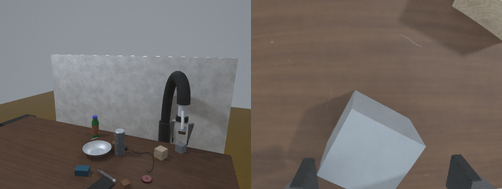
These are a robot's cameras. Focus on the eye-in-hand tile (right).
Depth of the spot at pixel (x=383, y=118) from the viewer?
4.3 inches

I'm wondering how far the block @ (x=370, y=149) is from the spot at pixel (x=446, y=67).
3.0 inches

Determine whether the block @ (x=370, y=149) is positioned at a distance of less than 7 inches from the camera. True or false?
true

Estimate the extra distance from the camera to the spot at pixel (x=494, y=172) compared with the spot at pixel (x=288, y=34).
1.4 inches

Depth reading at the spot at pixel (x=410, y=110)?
5.6 inches

